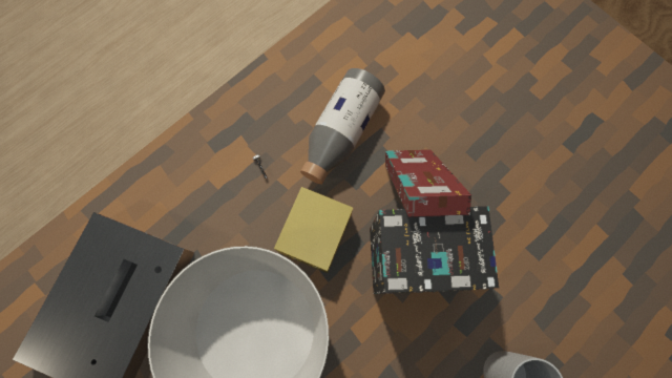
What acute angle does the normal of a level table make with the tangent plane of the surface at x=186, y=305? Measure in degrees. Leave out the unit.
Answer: 12
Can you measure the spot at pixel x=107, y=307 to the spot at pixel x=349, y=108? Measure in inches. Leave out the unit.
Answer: 13.9
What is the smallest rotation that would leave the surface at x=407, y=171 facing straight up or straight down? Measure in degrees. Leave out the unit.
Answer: 55
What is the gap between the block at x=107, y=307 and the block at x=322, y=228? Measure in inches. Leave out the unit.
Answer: 4.0
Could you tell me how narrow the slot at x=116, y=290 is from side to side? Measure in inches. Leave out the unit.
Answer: 0.7
